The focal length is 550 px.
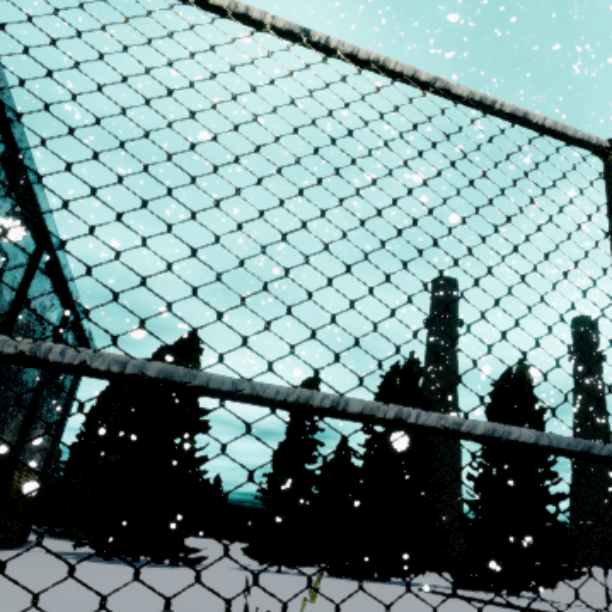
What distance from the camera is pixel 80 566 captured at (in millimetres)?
26929

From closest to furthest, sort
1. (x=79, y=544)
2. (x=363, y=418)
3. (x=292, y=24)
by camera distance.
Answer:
(x=363, y=418)
(x=292, y=24)
(x=79, y=544)

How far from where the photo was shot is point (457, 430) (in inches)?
73.8

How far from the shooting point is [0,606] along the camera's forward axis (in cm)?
884

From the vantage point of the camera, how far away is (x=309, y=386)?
3507 centimetres

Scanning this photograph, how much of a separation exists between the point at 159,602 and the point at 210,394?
1085cm

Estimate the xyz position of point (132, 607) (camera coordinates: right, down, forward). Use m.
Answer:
(-2.79, 5.11, 9.76)

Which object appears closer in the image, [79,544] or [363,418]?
[363,418]

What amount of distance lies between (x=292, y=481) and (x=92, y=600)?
21838mm

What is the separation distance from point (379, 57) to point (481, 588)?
98.7 feet

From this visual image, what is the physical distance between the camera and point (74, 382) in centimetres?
4990

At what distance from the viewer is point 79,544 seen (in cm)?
4003

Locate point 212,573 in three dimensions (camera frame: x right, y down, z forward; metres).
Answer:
(-3.64, 11.32, 23.81)

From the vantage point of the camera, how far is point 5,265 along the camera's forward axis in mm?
29578

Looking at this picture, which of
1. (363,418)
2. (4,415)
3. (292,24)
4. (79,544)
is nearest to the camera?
(363,418)

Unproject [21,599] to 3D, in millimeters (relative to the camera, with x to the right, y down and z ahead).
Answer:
(-4531, 4862, 9873)

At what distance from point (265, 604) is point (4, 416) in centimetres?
2775

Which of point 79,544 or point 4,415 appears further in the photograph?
point 79,544

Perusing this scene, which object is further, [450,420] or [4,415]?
[4,415]

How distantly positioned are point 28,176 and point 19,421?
18.3 meters

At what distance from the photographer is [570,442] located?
191 centimetres

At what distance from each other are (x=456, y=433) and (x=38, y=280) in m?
34.5

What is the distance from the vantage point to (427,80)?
2498 millimetres
